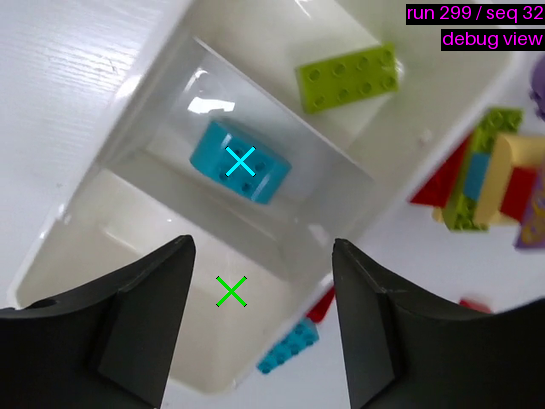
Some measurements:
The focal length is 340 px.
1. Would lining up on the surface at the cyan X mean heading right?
no
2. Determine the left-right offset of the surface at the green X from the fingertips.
1.2 inches left
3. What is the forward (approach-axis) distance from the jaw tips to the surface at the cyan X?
about 2.9 inches
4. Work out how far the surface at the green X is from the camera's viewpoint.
about 11.5 inches
